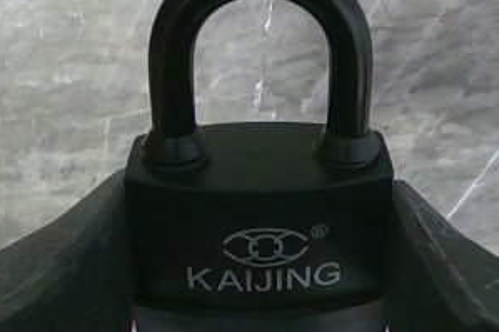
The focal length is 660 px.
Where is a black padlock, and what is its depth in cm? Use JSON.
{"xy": [259, 219], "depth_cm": 12.6}
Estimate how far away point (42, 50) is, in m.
0.27
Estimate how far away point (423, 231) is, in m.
0.11
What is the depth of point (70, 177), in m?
0.31
